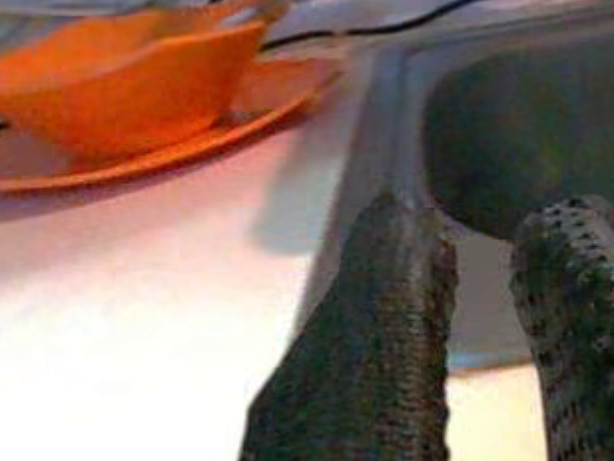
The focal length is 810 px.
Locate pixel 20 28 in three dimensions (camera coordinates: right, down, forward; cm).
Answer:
(-22.3, -16.1, 66.0)

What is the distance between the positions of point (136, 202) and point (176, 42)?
77 mm

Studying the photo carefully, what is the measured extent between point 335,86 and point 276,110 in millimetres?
62

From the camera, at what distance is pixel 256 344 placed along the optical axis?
0.811 ft

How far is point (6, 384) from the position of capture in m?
0.27

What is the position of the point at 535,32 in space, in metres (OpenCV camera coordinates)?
(0.157, -0.136, 0.526)

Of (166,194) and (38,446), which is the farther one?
(166,194)

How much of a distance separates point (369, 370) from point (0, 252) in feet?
1.10

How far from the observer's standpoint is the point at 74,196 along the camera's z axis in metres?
0.42

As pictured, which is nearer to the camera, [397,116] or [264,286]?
[264,286]

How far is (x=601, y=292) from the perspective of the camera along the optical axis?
0.242 feet

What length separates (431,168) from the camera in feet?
1.30

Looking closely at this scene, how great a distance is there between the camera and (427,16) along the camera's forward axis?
0.61 metres

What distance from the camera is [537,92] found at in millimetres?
520

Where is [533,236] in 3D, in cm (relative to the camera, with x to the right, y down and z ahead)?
(2.7, 0.1, 9.2)

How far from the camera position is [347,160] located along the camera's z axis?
374 millimetres

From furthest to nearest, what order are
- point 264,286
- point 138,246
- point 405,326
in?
point 138,246 > point 264,286 > point 405,326

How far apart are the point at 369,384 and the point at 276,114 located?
0.36 meters

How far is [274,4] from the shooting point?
44.6 cm

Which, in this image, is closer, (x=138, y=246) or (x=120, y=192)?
(x=138, y=246)

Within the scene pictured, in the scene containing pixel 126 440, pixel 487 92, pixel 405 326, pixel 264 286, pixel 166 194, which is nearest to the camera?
pixel 405 326

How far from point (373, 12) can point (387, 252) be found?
22.00 inches

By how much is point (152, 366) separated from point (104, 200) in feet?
0.54
